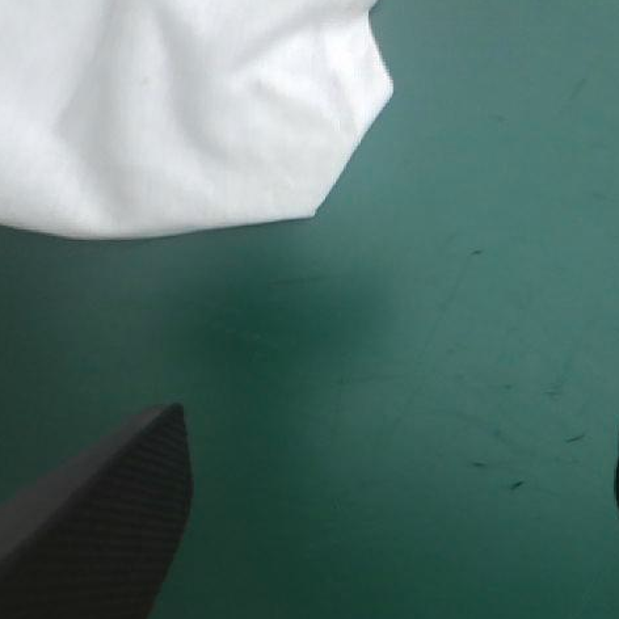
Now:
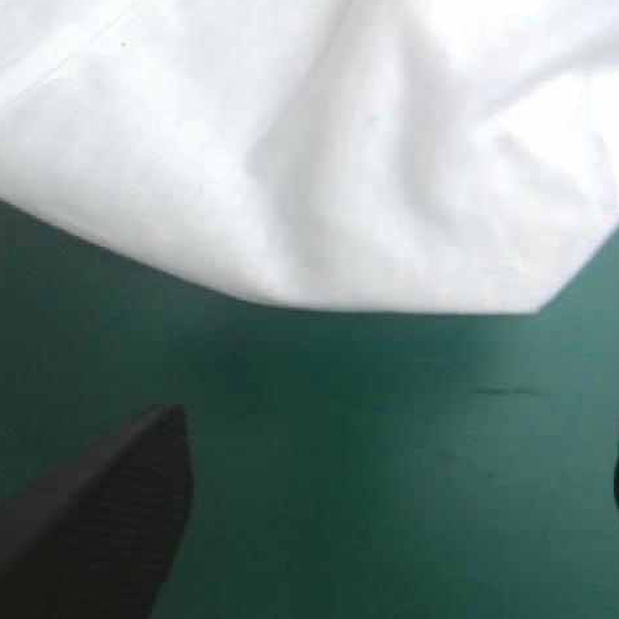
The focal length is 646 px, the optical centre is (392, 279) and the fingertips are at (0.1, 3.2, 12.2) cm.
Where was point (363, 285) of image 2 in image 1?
[164, 209]
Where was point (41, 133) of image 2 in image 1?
out of view
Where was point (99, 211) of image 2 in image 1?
out of view
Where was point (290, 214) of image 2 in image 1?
[95, 164]
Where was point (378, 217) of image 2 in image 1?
[165, 156]
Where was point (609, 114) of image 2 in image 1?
[339, 59]
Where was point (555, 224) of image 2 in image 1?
[310, 146]
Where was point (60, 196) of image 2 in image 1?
out of view
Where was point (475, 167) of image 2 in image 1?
[236, 109]
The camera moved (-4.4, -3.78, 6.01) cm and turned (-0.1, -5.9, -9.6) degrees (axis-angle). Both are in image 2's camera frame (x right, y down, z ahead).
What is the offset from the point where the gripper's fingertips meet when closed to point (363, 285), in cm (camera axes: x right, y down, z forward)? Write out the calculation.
Match in image 1: (164, 209)
Lens distortion: small
With the camera's turn undone = (164, 209) rotated by (0.1, 5.9, 9.6) degrees = (250, 179)
Shift in x = 250 - 363 = -113 px
Pixels from centre = 250 - 392 = -142 px
Depth = (focal length · move right - pixels from centre · move ahead) / shift = (646 · (-4.4) - (-142) · 6.01) / (-113) = (-2842.4 - (-853.42)) / (-113) = -1988.98 / (-113) = 17.6 cm
Right of the camera = (x - centre x) · depth / focal length = (363 - 392) · 17.6 / 646 = -0.8 cm
Down from the camera = (y - centre y) · depth / focal length = (285 - 279) · 17.6 / 646 = 0.2 cm
Offset = (right, down, depth) - fingertips = (-0.8, 0.2, 17.6) - (0.1, 3.2, 12.2) = (-0.9, -3.0, 5.4) cm
Is that point where the fingertips would close? no
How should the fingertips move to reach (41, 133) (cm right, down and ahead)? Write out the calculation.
Match in image 1: out of view, so can't triangulate
Depth by eye ≈ 16.7 cm
Right of the camera = (x - centre x) · depth / focal length = (41 - 392) · 16.7 / 646 = -9.1 cm
Down from the camera = (y - centre y) · depth / focal length = (133 - 279) · 16.7 / 646 = -3.8 cm
Offset = (right, down, depth) - fingertips = (-9.1, -3.8, 16.7) - (0.1, 3.2, 12.2) = (-9.2, -7.0, 4.5) cm
Is that point where the fingertips would close? no
